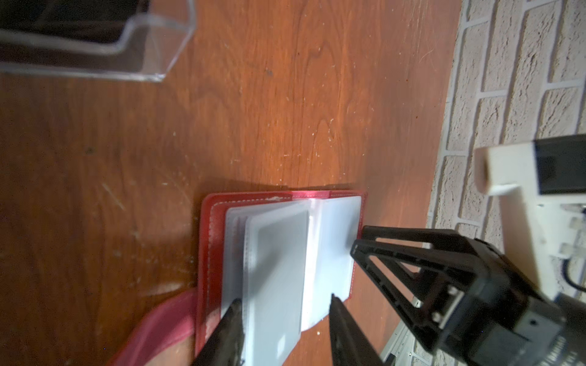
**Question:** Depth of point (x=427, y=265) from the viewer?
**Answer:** Maybe 0.140 m.

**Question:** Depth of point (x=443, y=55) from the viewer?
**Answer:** Maybe 0.381 m.

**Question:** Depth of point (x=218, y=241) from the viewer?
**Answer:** Maybe 0.096 m.

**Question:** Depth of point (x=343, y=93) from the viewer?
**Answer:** Maybe 0.164 m.

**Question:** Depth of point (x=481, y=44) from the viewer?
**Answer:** Maybe 0.451 m.

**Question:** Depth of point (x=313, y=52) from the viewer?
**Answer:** Maybe 0.132 m.

